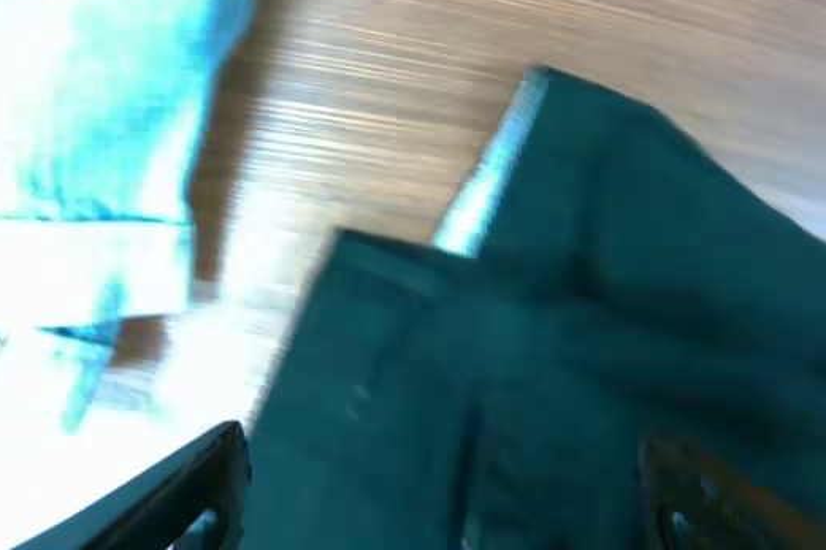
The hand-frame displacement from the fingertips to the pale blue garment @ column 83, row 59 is 11.4 cm left, 6.0 cm up and 10.2 cm forward.
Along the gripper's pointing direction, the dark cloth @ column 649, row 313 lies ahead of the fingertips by 13.8 cm.
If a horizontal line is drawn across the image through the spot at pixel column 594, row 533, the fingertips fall above it.
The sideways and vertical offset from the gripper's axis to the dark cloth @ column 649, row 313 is 9.6 cm right and 5.5 cm down.
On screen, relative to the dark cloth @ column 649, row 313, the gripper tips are lower.
